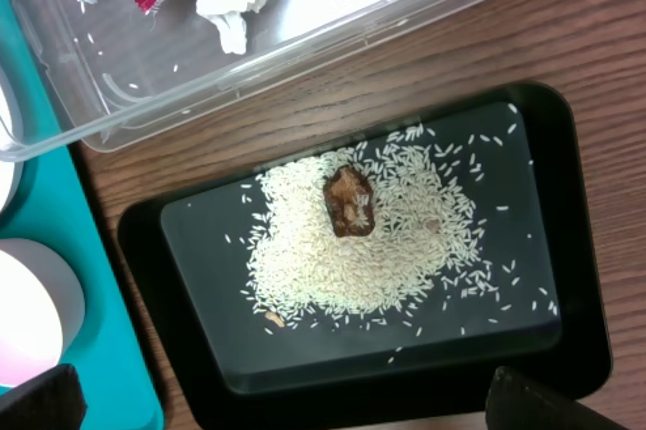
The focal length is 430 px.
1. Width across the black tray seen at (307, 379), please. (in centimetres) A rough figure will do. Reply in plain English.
Side to side, the width of the black tray seen at (307, 379) is about 19 centimetres.
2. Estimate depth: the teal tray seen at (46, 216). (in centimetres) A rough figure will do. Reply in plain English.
The range from the camera to the teal tray seen at (46, 216) is 33 centimetres.
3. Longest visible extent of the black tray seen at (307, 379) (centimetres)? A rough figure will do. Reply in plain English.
The estimate for the length of the black tray seen at (307, 379) is 28 centimetres.
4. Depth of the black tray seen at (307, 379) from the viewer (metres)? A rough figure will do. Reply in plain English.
The black tray seen at (307, 379) lies at roughly 0.33 metres from the camera.
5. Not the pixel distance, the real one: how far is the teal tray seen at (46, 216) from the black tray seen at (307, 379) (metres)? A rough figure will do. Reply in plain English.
The distance of the teal tray seen at (46, 216) from the black tray seen at (307, 379) is about 0.24 metres.
